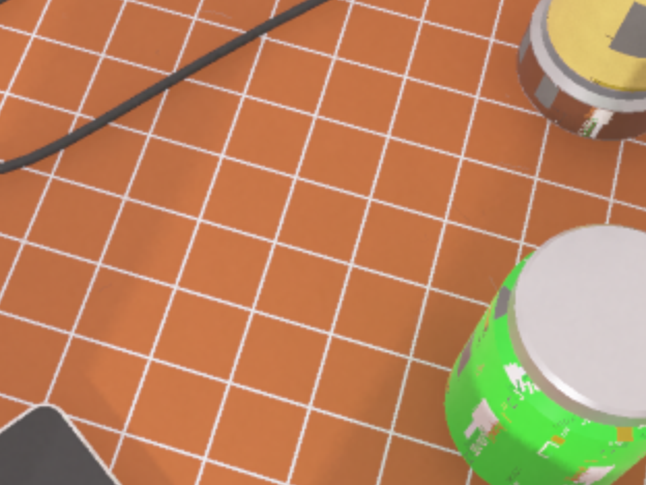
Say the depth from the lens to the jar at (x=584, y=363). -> 48.1cm
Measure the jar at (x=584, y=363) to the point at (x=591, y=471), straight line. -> 6.5cm
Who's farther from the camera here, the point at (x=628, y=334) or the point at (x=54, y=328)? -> the point at (x=54, y=328)
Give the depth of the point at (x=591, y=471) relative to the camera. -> 52.3cm
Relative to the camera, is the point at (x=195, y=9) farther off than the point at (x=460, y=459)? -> yes
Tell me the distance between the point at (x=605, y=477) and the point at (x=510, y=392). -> 6.9cm
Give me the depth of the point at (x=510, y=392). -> 50.1cm
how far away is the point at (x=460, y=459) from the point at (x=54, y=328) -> 19.6cm
